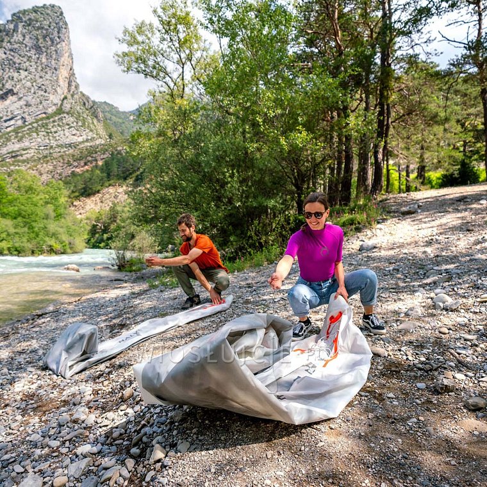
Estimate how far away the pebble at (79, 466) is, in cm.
223.4
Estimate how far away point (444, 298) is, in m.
4.016
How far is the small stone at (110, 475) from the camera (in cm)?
208.2
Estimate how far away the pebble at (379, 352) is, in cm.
308.7
